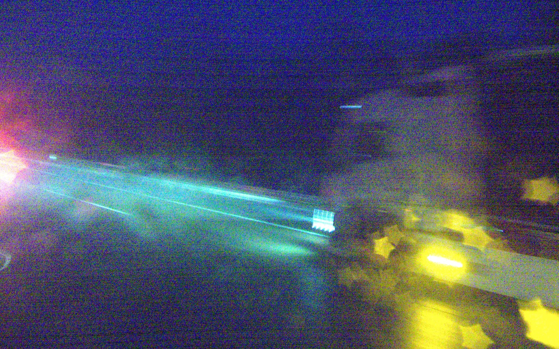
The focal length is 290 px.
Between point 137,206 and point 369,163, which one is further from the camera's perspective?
point 137,206

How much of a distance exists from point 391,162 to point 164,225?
5.77 metres

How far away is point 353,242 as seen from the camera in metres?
5.73

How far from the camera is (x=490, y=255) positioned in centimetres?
459

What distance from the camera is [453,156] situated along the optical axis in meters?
4.97

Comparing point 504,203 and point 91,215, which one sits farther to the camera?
point 91,215

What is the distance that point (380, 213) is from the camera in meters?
5.53

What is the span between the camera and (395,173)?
17.8 feet

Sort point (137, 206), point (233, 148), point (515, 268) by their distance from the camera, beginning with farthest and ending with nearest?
point (233, 148) → point (137, 206) → point (515, 268)

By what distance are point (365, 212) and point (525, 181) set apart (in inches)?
100

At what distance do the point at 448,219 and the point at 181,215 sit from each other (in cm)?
803

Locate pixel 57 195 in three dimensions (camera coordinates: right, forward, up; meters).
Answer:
(-8.15, 10.48, -0.45)

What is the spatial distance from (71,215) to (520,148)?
9665 mm

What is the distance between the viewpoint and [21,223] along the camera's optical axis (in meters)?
5.89

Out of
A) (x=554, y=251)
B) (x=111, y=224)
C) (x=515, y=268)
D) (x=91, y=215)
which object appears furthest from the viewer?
(x=91, y=215)

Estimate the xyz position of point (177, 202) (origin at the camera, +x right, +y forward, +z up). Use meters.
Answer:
(-4.76, 13.23, -0.91)

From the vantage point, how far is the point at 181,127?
149ft

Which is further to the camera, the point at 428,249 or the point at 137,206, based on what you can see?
the point at 137,206

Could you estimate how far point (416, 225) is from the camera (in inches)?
216

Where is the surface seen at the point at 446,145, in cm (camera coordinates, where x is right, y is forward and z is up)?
(291, 505, 63)

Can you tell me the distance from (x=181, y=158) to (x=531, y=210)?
45.6 m

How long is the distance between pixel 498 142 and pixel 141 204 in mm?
10906

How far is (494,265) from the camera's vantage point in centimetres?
454
